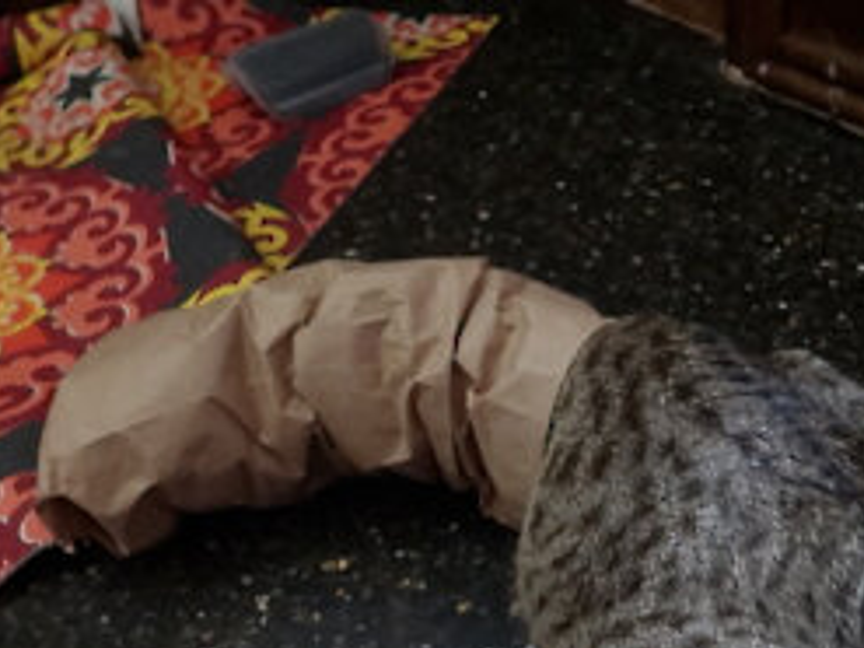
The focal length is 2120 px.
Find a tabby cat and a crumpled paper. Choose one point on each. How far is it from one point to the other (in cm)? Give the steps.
Tabby cat: at (816, 593), depth ≈ 97.7 cm
Crumpled paper: at (313, 394), depth ≈ 116.2 cm
Difference in the image plane ≈ 27.6 cm
Depth difference = 116.2 - 97.7 = 18.5 cm
Distance = √(difference in the image plane² + depth difference²) = √(27.6² + 18.5²) = 33.2 cm
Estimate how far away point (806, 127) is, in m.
1.542
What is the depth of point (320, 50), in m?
1.632
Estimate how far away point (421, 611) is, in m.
1.194
